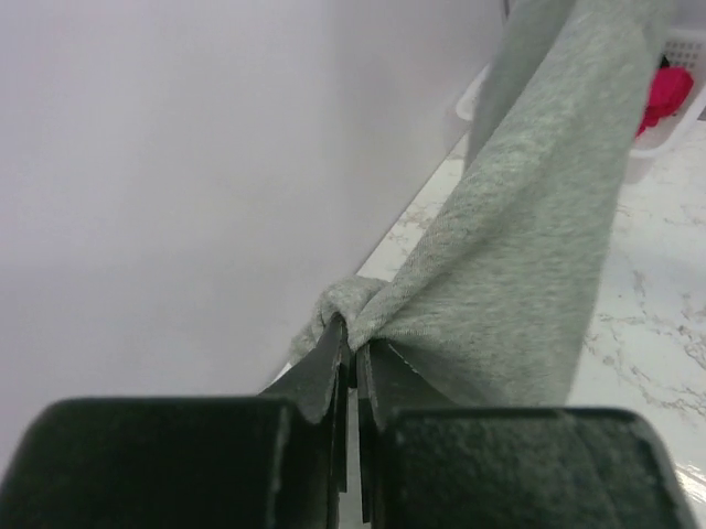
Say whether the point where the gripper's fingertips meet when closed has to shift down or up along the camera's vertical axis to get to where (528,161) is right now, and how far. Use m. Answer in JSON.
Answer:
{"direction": "up", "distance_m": 0.051}

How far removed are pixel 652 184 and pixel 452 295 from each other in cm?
69.2

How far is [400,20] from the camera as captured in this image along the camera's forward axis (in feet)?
2.13

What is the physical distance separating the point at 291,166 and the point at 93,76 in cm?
26.2

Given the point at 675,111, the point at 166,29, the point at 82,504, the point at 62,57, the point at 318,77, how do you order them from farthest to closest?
the point at 675,111 > the point at 318,77 > the point at 166,29 > the point at 62,57 > the point at 82,504

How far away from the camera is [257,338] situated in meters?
0.70

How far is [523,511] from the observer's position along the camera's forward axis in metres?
0.03

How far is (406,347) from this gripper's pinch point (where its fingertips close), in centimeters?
3.0

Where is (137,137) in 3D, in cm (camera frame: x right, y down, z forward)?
(-23.8, -13.8, 46.0)

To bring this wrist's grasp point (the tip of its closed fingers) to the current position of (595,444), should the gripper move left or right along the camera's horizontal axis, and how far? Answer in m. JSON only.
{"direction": "right", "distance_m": 0.019}

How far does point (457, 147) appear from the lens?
34.21 inches

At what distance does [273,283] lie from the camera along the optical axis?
67.6 centimetres

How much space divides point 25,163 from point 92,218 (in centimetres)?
7.8

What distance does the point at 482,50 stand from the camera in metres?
0.81

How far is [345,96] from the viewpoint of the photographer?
63.3cm

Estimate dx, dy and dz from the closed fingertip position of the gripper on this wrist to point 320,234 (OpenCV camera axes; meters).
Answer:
(-0.062, -0.071, 0.558)

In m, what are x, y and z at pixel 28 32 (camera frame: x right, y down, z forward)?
(-0.285, -0.201, 0.369)

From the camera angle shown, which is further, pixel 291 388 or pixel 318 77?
pixel 318 77

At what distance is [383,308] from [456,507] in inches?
3.59

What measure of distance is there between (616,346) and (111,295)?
638 mm

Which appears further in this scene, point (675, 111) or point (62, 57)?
point (675, 111)

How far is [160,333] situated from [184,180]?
0.21 m

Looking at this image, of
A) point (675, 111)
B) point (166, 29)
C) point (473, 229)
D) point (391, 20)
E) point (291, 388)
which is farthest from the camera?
point (675, 111)

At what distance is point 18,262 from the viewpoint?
0.43 m

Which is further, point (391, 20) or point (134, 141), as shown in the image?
point (391, 20)

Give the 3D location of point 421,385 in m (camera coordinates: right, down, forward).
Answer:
(0.012, 0.023, 0.084)

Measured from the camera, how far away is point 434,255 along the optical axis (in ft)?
0.41
